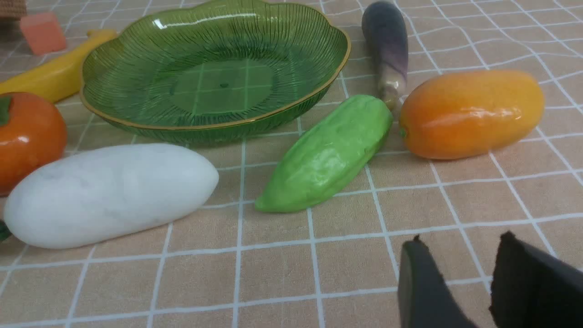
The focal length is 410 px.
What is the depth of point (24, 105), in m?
0.307
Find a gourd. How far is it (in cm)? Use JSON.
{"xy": [112, 192], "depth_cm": 24.9}
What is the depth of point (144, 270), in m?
0.260
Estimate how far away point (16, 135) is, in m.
0.291
